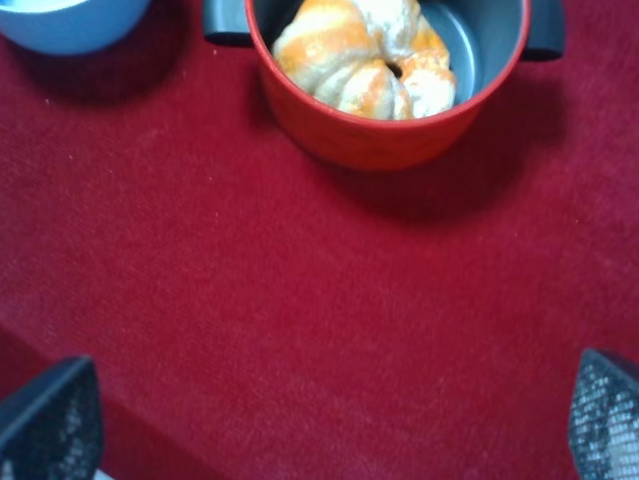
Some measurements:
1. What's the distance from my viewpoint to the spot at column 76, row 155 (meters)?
The camera is 0.360 m from the spot at column 76, row 155.
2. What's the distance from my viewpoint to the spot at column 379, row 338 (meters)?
The camera is 0.337 m from the spot at column 379, row 338.
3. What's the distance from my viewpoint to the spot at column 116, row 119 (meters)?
The camera is 0.367 m from the spot at column 116, row 119.
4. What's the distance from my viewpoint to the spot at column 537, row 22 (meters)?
The camera is 0.323 m from the spot at column 537, row 22.
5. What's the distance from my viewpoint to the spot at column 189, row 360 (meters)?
The camera is 0.330 m from the spot at column 189, row 360.
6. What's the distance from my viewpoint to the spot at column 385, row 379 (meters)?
The camera is 0.331 m from the spot at column 385, row 379.
